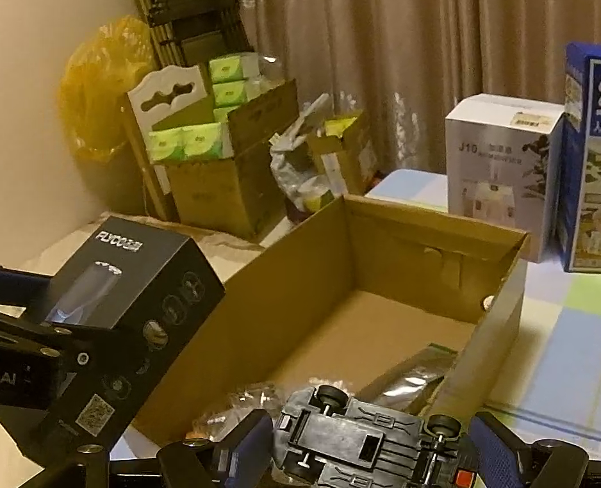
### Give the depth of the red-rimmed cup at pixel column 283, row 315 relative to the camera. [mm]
no red-rimmed cup visible

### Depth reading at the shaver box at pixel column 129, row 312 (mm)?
201

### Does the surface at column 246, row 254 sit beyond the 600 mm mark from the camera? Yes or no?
yes

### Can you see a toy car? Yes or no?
yes

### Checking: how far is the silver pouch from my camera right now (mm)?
388

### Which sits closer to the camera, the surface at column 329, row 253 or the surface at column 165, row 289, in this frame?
surface at column 165, row 289

